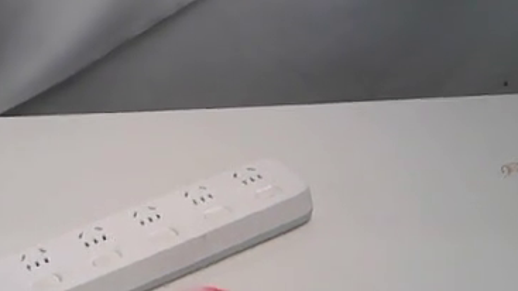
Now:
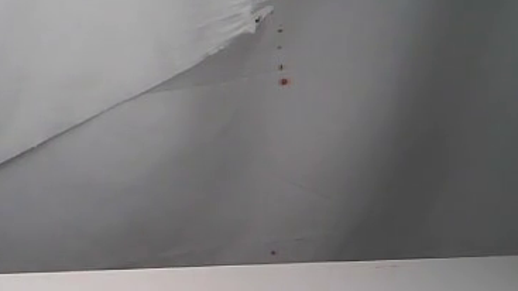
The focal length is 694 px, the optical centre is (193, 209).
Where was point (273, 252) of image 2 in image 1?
[505, 80]
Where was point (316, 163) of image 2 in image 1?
out of view
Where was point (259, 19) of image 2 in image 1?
out of view
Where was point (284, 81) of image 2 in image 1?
out of view
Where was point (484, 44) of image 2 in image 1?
out of view
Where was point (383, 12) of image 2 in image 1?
out of view
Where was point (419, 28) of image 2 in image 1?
out of view
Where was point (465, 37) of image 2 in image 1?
out of view
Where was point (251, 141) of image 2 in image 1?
out of view
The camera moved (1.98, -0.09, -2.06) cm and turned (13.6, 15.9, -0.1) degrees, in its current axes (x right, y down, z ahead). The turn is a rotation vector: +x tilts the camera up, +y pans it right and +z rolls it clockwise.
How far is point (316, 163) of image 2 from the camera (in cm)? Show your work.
Match in image 1: out of view, so can't triangulate
Estimated depth ≈ 95.9 cm
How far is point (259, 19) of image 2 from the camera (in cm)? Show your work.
Match in image 1: out of view, so can't triangulate
Estimated depth ≈ 88.1 cm
